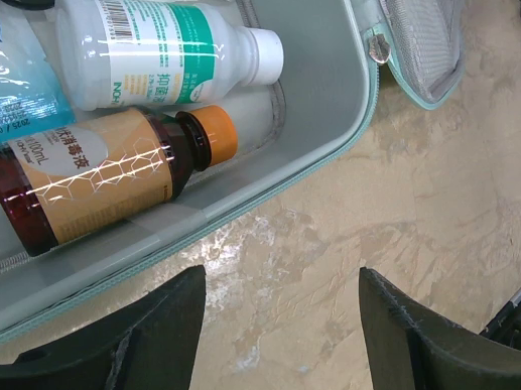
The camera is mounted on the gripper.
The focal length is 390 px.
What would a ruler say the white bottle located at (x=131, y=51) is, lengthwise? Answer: 10.0 centimeters
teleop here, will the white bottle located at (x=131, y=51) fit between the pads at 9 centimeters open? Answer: Yes
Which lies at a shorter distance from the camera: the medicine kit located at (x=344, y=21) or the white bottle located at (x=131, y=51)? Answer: The white bottle
